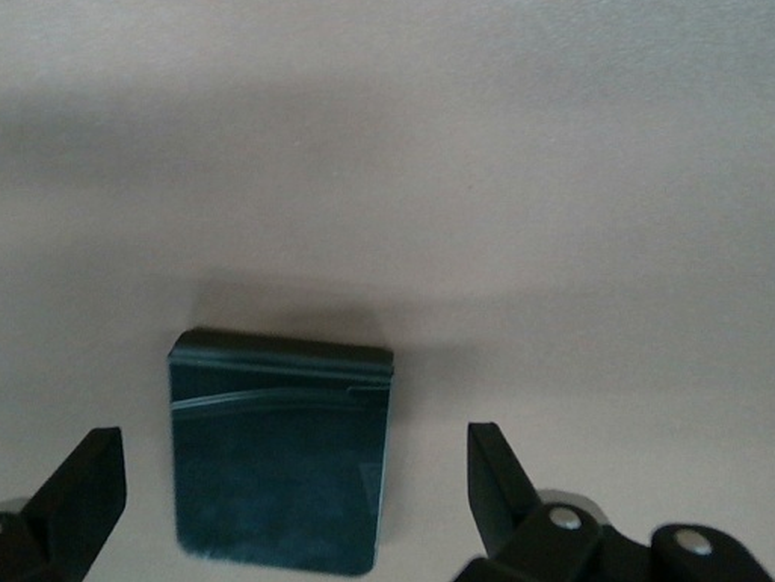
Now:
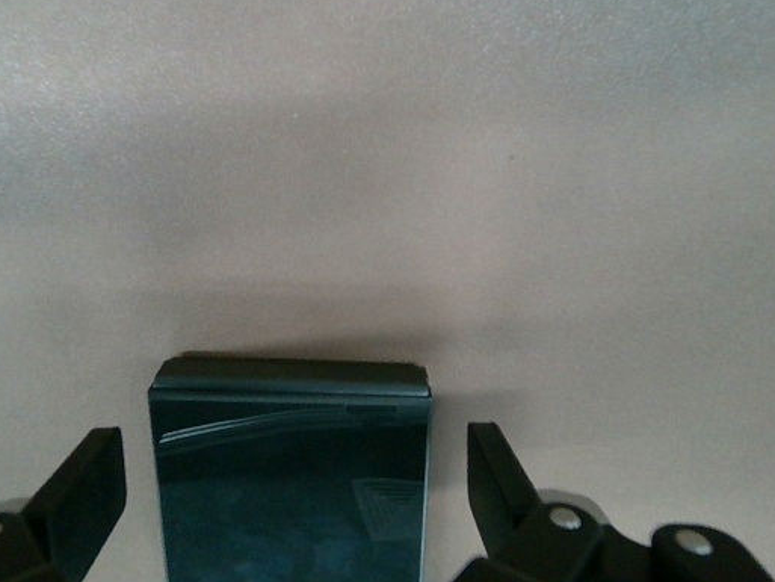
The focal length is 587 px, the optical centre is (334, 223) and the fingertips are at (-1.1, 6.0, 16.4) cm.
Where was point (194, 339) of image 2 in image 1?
[208, 315]
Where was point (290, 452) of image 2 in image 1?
[284, 416]
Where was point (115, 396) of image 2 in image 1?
[140, 359]
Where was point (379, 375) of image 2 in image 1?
[359, 352]
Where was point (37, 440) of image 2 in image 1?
[74, 392]
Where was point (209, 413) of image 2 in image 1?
[219, 381]
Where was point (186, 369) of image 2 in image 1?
[201, 340]
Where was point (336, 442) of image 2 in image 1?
[320, 408]
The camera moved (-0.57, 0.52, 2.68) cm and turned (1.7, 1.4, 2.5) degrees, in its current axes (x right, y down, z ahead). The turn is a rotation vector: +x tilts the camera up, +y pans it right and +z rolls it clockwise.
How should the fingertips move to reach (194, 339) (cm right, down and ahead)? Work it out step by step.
Same point in image 1: (208, 315)
Lens distortion: small
Without the rotation = (208, 315) rotated by (-1.7, -1.4, -2.5) degrees = (197, 339)
Parallax in x = 197 - 194 = 3 px, too small to triangulate
Depth ~ 15.8 cm
Right of the camera = (x - centre x) * depth / focal length = (194 - 334) * 15.8 / 587 = -3.8 cm
Down from the camera = (y - centre y) * depth / focal length = (339 - 223) * 15.8 / 587 = 3.1 cm
Offset = (right, down, depth) - fingertips = (-3.8, 3.1, 15.8) - (-1.1, 6.0, 16.4) = (-2.7, -2.9, -0.6) cm
Between the fingers? no
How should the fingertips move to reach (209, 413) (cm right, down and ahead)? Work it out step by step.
Same point in image 1: (219, 381)
Lens distortion: small
Without the rotation = (219, 381) rotated by (-1.7, -1.4, -2.5) degrees = (210, 406)
Parallax in y = 406 - 413 = -7 px, too small to triangulate
Depth ~ 14.4 cm
Right of the camera = (x - centre x) * depth / focal length = (209 - 334) * 14.4 / 587 = -3.1 cm
Down from the camera = (y - centre y) * depth / focal length = (413 - 223) * 14.4 / 587 = 4.7 cm
Offset = (right, down, depth) - fingertips = (-3.1, 4.7, 14.4) - (-1.1, 6.0, 16.4) = (-2.0, -1.3, -2.0) cm
Between the fingers? maybe
